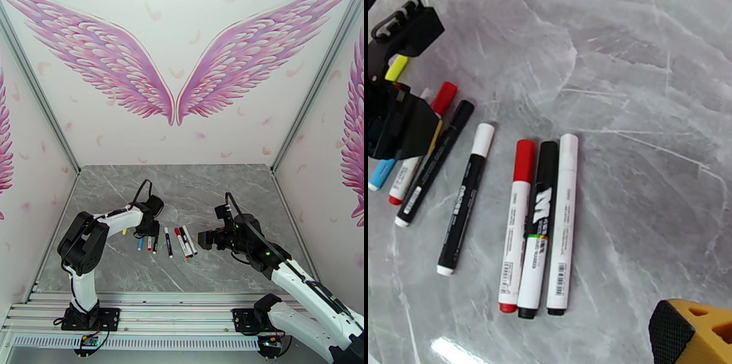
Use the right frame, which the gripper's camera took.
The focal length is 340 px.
<question>The yellow pen at [397, 67] sits on which side of the fingers, left or right?</question>
<answer>Left, as far as I can tell.</answer>
<question>Is the pens at [535, 228] positioned to the left or right of the gripper in this frame?</question>
<answer>That's right.</answer>
<question>Give me the range from the camera to the yellow pen at [397, 67]. Give it in centimeters.</question>
<answer>It's about 43.7 centimetres away.</answer>
